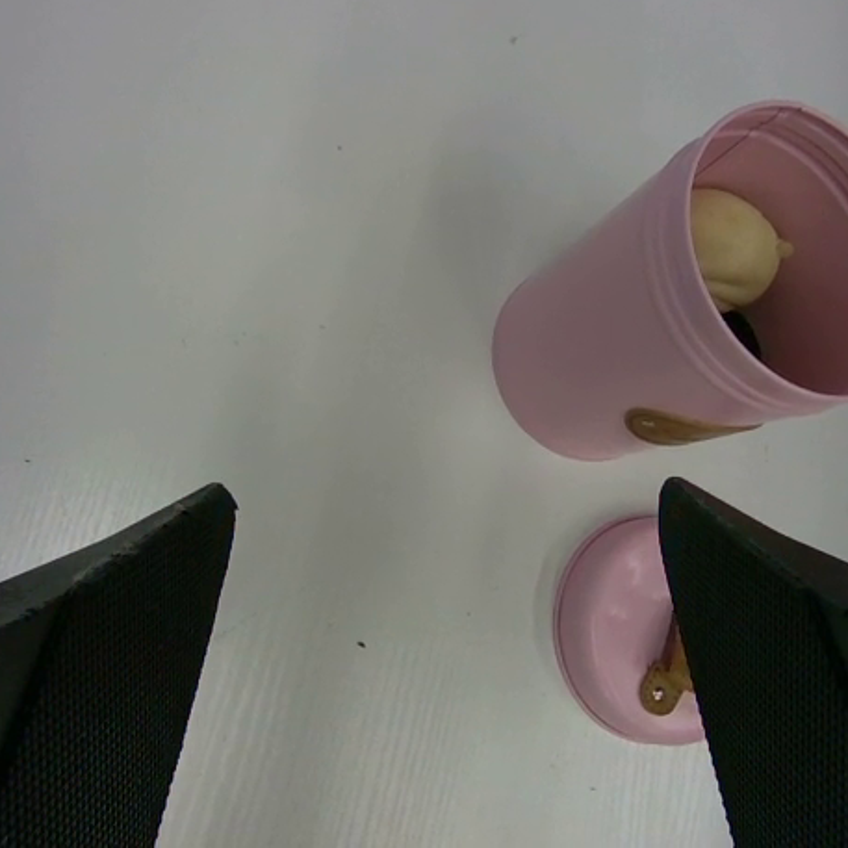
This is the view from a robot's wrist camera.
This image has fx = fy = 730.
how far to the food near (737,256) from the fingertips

The distance separating the food near (737,256) from the fingertips is 0.200 m.

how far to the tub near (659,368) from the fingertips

The distance separating the tub near (659,368) from the fingertips is 0.133 m.

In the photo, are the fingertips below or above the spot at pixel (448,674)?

In the photo, the fingertips are above the spot at pixel (448,674).

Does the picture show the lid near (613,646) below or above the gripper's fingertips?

The lid near (613,646) appears below the gripper's fingertips in the picture.

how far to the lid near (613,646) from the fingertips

The distance separating the lid near (613,646) from the fingertips is 0.219 m.

